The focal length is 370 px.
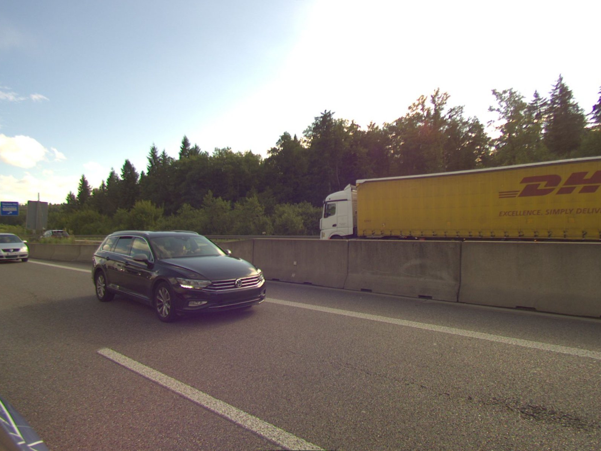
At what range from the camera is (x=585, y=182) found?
47.6 feet

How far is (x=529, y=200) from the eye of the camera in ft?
51.7

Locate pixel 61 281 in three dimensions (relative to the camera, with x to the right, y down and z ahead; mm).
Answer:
(-7334, 1681, 11561)

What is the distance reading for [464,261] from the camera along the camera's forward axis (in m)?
7.35

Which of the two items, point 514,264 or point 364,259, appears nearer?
point 514,264

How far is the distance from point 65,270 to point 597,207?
21079 mm

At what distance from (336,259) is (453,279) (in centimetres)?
290

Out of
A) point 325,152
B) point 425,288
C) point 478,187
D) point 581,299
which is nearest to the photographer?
point 581,299

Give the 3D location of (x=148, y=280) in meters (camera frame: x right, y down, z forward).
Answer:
(-2.60, 0.91, 6.45)

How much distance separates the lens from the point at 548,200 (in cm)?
1533

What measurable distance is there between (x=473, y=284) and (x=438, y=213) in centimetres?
1171

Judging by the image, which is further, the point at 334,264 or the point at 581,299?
the point at 334,264

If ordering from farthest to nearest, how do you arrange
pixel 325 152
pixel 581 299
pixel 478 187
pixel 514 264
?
pixel 325 152
pixel 478 187
pixel 514 264
pixel 581 299

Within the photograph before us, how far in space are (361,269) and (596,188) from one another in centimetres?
1153

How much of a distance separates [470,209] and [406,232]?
3282 millimetres

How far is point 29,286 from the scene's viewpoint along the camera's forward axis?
35.0 feet

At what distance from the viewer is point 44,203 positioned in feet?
91.4

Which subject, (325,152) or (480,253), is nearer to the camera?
(480,253)

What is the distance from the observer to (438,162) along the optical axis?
231 feet

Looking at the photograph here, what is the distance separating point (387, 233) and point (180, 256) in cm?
1403

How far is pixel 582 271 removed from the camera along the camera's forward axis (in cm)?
615

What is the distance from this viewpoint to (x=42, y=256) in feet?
73.0

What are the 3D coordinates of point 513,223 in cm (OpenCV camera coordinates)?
(920, -10, 1611)
